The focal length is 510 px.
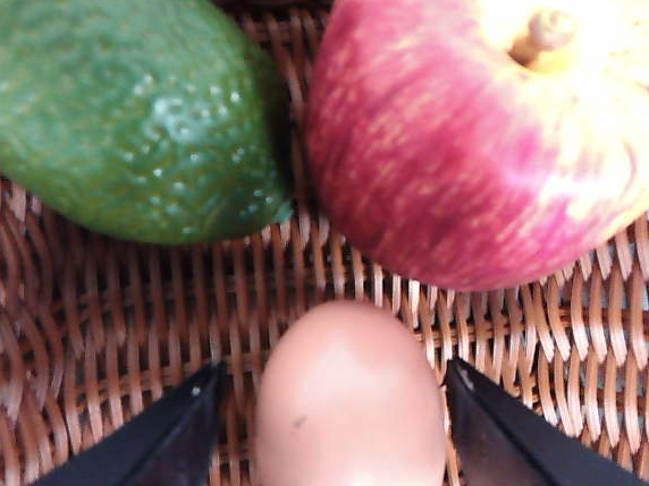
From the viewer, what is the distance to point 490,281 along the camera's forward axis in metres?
0.093

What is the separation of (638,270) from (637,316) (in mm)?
11

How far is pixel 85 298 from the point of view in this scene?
132mm

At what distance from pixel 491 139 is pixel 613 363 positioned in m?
0.087

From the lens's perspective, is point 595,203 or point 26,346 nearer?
point 595,203

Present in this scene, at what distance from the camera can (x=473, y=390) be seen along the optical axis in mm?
105

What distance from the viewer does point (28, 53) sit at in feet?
0.261

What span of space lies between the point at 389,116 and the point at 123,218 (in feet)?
0.169

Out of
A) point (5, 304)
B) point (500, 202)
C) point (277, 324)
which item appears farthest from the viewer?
point (277, 324)

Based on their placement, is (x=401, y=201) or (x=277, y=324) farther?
(x=277, y=324)

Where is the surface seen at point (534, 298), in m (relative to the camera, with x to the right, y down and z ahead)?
(0.060, 0.016, 0.145)

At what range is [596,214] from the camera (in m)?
0.077

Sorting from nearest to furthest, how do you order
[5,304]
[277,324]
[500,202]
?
[500,202]
[5,304]
[277,324]

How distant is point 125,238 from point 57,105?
0.028 m

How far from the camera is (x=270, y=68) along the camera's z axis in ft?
0.336

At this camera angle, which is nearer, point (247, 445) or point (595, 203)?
point (595, 203)

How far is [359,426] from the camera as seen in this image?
0.102 meters

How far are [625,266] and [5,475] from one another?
0.150 metres

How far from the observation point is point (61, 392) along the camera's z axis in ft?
0.433

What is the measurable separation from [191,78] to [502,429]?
0.081 metres

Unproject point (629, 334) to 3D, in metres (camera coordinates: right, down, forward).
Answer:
(0.075, 0.023, 0.126)

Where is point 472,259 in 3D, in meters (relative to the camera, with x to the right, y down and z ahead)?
(0.025, 0.003, 0.085)

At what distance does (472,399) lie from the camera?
0.337ft
